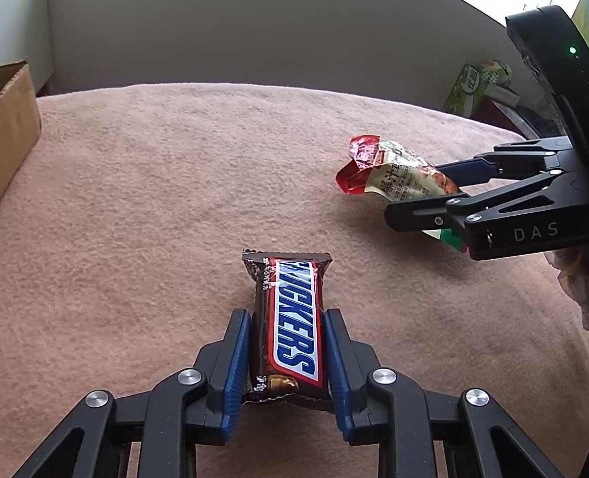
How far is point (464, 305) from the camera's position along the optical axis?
167mm

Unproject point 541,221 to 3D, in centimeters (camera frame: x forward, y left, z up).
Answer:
(10.5, -10.8, 0.8)

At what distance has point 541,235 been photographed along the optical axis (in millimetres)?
108

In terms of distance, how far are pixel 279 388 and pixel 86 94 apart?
0.937 ft

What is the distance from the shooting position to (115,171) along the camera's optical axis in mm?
169

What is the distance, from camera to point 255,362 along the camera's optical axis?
9.2cm

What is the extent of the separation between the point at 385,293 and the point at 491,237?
6.3 centimetres

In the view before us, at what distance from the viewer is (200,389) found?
0.237 feet

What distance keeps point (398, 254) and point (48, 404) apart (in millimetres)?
199

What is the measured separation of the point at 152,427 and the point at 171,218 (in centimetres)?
12.3

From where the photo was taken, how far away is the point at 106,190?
0.521ft

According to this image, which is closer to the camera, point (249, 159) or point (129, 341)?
point (129, 341)

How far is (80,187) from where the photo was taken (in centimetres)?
15.6

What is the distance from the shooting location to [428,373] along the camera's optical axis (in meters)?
0.14

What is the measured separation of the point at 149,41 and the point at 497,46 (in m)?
0.98

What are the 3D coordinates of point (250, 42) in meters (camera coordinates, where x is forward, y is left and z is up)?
(0.591, 0.095, 0.438)

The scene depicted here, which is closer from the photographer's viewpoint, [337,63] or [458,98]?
[337,63]

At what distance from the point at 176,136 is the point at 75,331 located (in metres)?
0.15

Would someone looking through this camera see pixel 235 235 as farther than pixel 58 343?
Yes

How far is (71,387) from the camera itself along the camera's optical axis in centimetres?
9.3

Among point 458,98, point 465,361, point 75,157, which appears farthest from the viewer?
point 458,98

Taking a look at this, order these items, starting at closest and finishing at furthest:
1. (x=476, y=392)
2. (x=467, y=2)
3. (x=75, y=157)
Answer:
(x=476, y=392)
(x=75, y=157)
(x=467, y=2)

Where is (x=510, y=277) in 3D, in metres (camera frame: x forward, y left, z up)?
(0.194, -0.164, -0.029)
